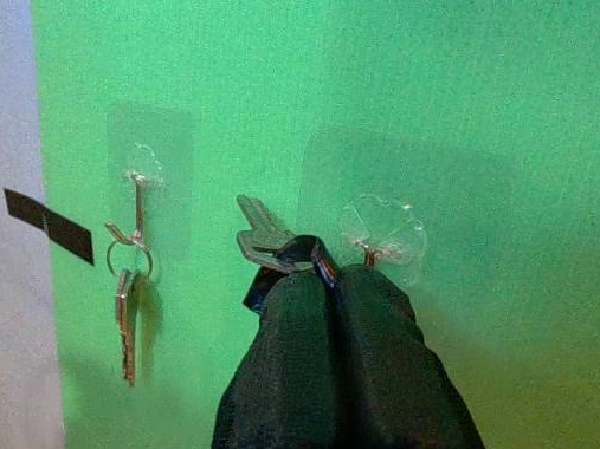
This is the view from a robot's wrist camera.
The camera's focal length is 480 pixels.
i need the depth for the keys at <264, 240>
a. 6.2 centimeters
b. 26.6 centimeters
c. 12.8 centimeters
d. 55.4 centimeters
c
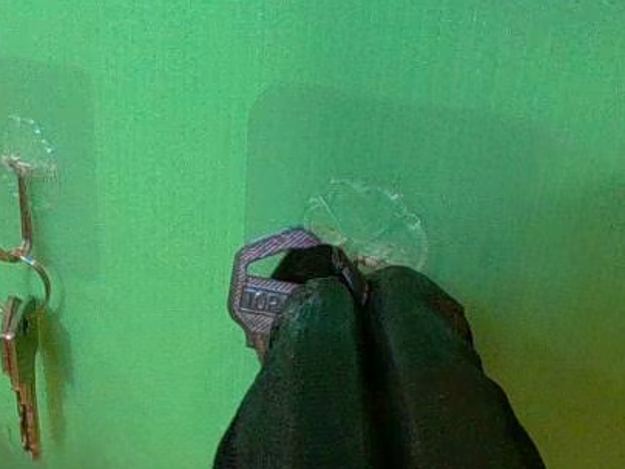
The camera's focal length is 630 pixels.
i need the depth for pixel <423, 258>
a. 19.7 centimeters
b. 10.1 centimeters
b
